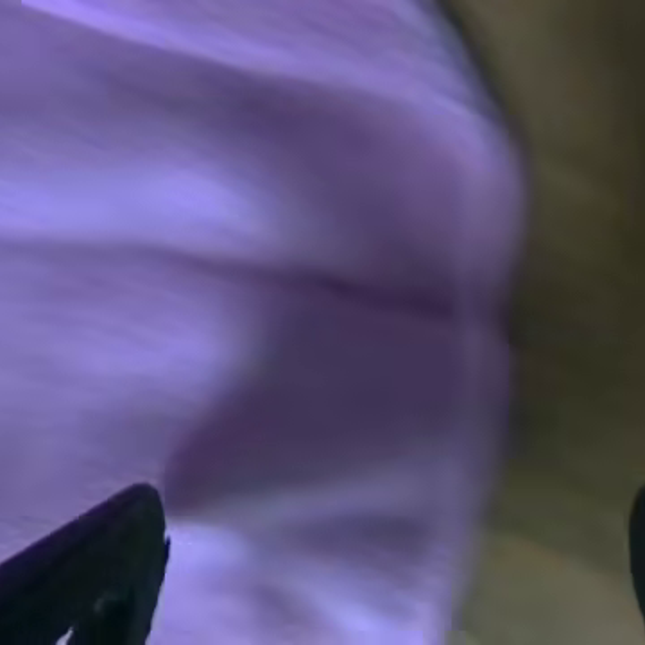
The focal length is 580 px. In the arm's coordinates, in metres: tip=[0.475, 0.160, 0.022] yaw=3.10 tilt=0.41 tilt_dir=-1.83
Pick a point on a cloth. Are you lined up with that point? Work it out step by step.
Cloth: pixel (144, 269)
Going straight down, the gripper lands at: (375, 477)
Gap right in the image ≈ -0.048 m
Gap up in the image ≈ 0.044 m
Image right, in the arm's axes = (cos(yaw), sin(yaw)) = (cos(3.10), sin(3.10)) = (-0.999, 0.042)
Image up, in the arm's axes = (-sin(yaw), cos(yaw)) = (-0.042, -0.999)
Move = gap right × image right + gap up × image up = -0.048 × (-0.999, 0.042) + 0.044 × (-0.042, -0.999) = (0.046, -0.046) m
New position = tip + move = (0.475, 0.160) + (0.046, -0.046) = (0.521, 0.114) m
Length of the move = √(0.046² + (-0.046)²) = 0.065 m
Lined up (within 0.02 m)? 0.065 ≥ 0.02, so no
